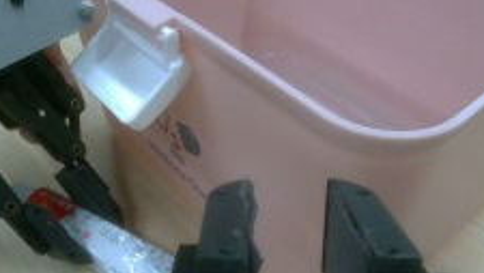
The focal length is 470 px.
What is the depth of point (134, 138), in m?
0.266
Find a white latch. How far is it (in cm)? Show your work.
Position in the image: (136, 63)
Endpoints: (101, 100), (166, 9)
Size in the image = √((166 - 101)² + (100 - 9)²) = 112 px
Physical size ≈ 4.1 cm
Distance from the camera = focal length × physical size / size in the image = 470 × 4.1 / 112 = 17.2 cm
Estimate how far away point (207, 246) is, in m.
0.078
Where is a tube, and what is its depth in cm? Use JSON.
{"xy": [123, 250], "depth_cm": 23.0}
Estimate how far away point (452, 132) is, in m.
0.121
